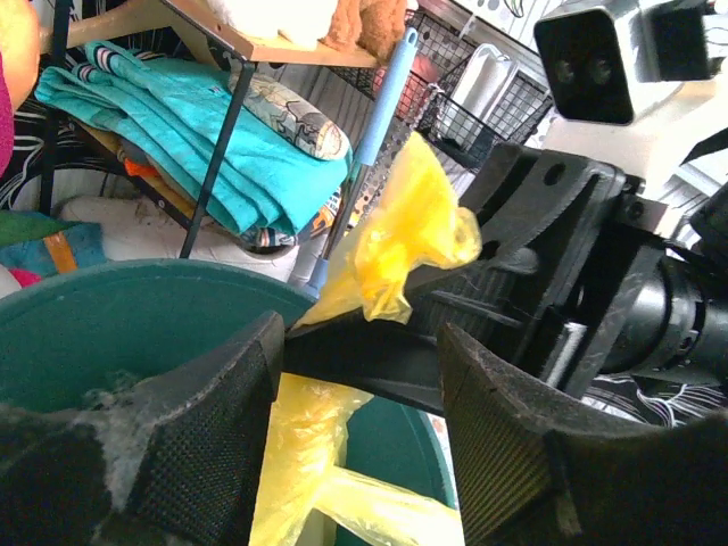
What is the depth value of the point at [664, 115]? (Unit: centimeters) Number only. 15.0
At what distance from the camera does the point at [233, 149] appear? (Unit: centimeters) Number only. 41.4
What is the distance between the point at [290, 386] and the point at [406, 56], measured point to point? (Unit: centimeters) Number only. 43.0
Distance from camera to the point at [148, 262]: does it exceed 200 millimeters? Yes
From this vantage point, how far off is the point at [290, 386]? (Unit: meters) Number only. 0.158
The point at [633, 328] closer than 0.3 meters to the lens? Yes
